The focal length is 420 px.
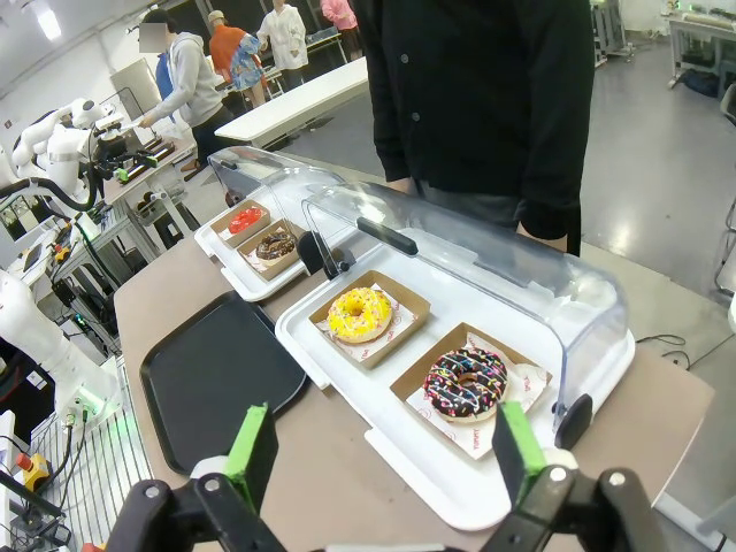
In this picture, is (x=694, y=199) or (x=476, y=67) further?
(x=694, y=199)

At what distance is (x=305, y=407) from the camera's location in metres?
0.547

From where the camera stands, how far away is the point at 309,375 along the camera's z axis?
0.549 m

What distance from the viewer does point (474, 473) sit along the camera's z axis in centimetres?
37.6

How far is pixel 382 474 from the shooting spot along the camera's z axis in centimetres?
42.7

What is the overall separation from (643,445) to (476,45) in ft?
1.641

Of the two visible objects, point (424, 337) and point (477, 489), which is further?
point (424, 337)

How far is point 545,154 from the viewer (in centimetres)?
47.2

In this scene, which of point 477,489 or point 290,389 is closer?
point 477,489

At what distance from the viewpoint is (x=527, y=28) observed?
15.64 inches

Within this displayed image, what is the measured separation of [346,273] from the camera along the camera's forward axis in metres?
0.698

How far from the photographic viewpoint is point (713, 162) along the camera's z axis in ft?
4.950

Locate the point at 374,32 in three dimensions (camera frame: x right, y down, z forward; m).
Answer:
(0.020, -0.404, 0.578)

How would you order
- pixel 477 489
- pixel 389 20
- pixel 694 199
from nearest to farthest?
1. pixel 477 489
2. pixel 389 20
3. pixel 694 199

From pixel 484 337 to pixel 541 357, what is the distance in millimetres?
71

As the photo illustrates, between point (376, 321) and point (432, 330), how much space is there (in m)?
0.075

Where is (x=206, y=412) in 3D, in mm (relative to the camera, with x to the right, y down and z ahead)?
(-248, 197, 621)

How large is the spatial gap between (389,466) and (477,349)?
0.165 m

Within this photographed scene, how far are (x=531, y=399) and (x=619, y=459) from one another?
4.61 inches

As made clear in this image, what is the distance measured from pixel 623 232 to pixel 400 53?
1449 millimetres

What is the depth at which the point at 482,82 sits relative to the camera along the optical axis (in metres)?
0.483

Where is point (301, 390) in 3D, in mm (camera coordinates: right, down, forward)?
(-83, 142, 571)

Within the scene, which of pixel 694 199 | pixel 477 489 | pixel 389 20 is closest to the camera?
pixel 477 489
